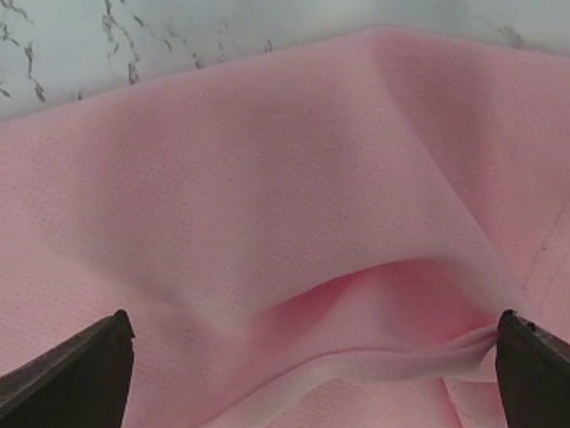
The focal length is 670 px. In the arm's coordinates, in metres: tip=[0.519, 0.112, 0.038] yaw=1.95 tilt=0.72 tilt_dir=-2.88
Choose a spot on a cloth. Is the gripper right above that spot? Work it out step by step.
Cloth: at (314, 223)
Going straight down, the gripper lands at: (308, 321)
Error right in the image ≈ 0.002 m
Error up in the image ≈ 0.023 m
Image right, in the arm's axes = (cos(yaw), sin(yaw)) = (cos(1.95), sin(1.95)) = (-0.370, 0.929)
Image up, in the arm's axes = (-sin(yaw), cos(yaw)) = (-0.929, -0.370)
Move = error right × image right + error up × image up = 0.002 × (-0.370, 0.929) + 0.023 × (-0.929, -0.370) = (-0.022, -0.007) m
New position = tip + move = (0.519, 0.112) + (-0.022, -0.007) = (0.497, 0.105) m
Distance to move = √((-0.022)² + (-0.007)²) = 0.023 m
Lined up (within 0.02 m)? 0.023 ≥ 0.02, so no
